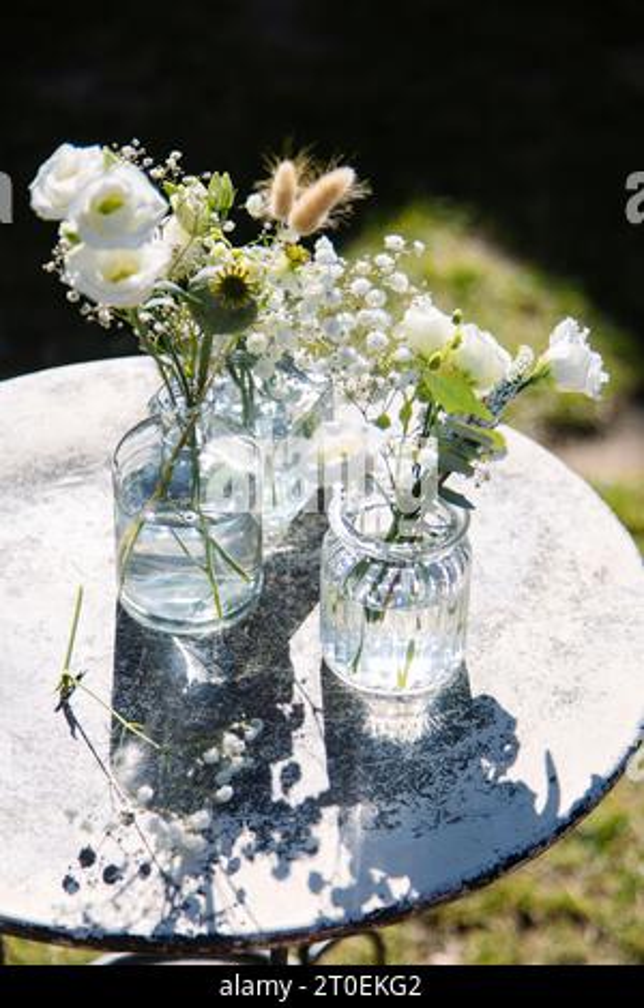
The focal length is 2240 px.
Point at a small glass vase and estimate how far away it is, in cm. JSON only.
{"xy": [187, 522], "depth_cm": 128.3}
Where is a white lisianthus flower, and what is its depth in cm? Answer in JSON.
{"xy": [116, 273], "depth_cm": 111.5}
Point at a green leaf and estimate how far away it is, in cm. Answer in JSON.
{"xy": [454, 395], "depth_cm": 115.9}
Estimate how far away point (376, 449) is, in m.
1.24
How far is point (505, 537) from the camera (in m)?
1.42
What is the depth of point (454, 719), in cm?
126.9
